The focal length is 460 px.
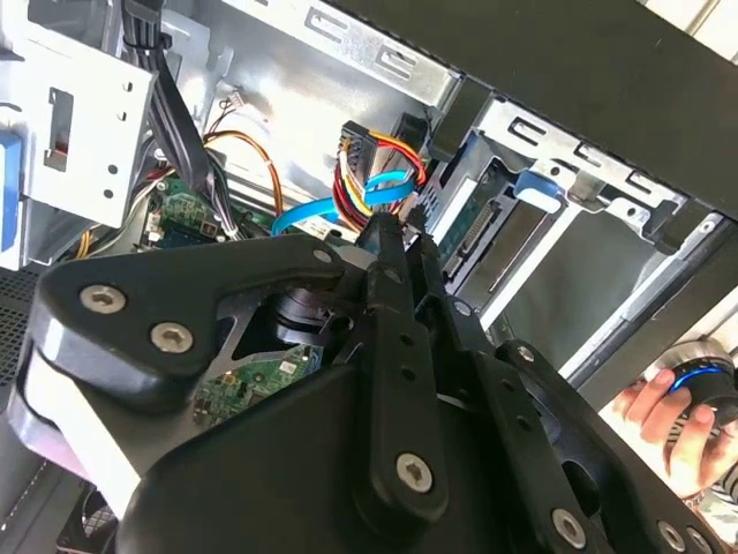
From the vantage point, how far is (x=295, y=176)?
1.081 feet

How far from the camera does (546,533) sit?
2.49 inches

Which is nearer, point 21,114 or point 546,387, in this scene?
point 546,387

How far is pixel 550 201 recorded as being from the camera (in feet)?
0.536

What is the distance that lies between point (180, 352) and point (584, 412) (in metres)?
0.089

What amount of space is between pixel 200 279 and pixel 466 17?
10.1 cm

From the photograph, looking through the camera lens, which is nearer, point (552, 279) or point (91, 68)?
point (91, 68)

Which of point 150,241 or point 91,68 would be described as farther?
point 150,241

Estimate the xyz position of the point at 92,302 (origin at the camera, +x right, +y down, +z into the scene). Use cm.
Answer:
(-4.1, 0.4, 6.8)

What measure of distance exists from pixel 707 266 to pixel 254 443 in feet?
0.577

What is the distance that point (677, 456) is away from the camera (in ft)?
1.285

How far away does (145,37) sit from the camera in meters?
0.159

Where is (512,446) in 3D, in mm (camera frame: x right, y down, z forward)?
(25, 29, 77)

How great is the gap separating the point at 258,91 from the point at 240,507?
0.949 feet

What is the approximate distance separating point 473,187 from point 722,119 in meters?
0.079

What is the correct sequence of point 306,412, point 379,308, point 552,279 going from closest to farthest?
point 306,412
point 379,308
point 552,279

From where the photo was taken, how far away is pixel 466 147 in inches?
8.19

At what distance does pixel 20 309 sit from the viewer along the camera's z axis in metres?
0.291

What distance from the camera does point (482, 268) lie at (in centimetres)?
19.2

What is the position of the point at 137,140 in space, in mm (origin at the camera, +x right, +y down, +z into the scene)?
(-78, -46, 155)

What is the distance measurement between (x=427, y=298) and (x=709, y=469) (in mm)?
439

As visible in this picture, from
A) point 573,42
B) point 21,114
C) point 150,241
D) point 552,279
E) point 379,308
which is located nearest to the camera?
point 379,308

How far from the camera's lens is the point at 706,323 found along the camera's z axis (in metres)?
0.405
